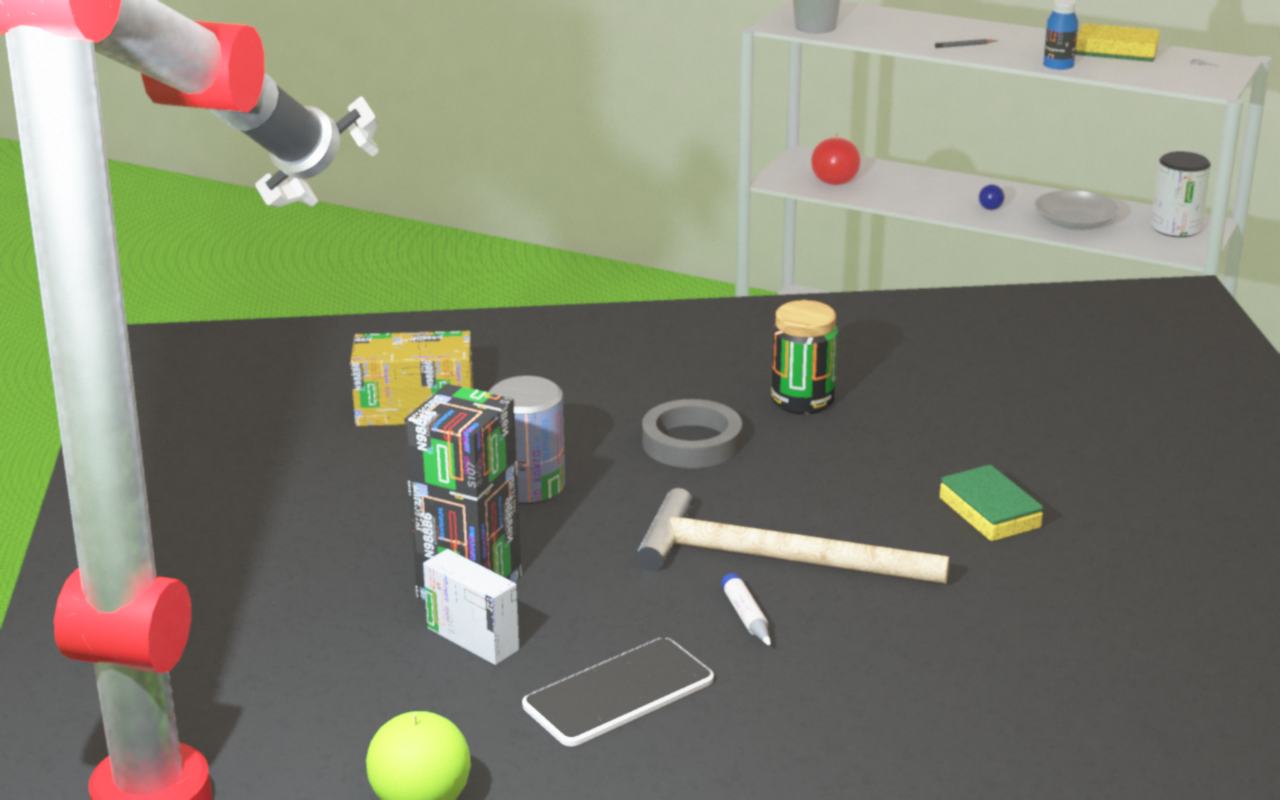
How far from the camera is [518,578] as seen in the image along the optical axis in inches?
73.77

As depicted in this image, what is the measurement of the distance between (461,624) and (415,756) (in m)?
0.240

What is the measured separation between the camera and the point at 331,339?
2318 mm

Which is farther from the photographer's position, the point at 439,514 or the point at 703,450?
the point at 703,450

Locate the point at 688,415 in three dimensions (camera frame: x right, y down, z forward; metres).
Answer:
(0.052, 0.017, 2.127)

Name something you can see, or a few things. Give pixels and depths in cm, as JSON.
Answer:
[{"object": "jar", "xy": [804, 357], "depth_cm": 211.2}, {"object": "box", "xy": [464, 481], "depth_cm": 175.9}]

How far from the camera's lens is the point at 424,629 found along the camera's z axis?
5.920ft

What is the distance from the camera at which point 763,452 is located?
208.1 cm

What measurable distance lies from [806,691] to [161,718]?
54.4 centimetres

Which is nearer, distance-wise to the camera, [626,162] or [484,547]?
[484,547]

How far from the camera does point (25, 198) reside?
5067 millimetres

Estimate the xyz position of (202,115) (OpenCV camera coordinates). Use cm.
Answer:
(-111.6, -72.6, 509.1)

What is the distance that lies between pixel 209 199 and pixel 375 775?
3.698 meters

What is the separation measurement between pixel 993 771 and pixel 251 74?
0.828 m

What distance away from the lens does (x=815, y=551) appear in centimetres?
187.8

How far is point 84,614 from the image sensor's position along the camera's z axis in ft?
4.835

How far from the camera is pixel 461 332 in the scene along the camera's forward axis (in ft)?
7.085

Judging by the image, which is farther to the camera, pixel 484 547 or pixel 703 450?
pixel 703 450
